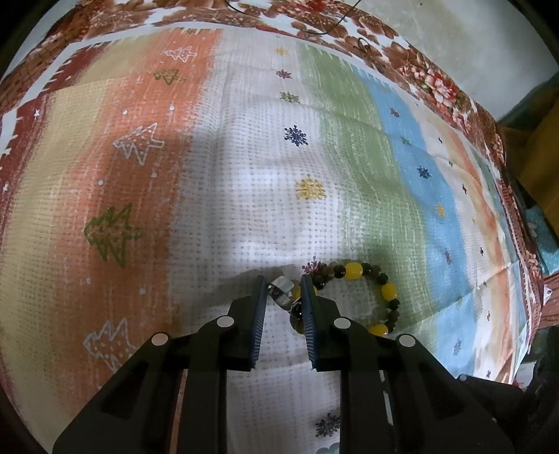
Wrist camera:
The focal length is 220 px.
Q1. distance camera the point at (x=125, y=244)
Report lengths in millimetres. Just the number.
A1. 100

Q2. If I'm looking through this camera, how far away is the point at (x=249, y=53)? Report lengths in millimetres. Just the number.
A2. 201

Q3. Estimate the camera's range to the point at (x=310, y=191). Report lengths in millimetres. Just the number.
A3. 155

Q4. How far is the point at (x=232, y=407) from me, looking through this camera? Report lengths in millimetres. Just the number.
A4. 90

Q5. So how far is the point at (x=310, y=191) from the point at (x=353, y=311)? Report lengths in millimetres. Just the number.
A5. 92

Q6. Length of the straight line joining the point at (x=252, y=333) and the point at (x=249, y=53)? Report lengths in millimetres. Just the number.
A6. 294

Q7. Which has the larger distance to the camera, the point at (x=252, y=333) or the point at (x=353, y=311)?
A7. point at (x=353, y=311)

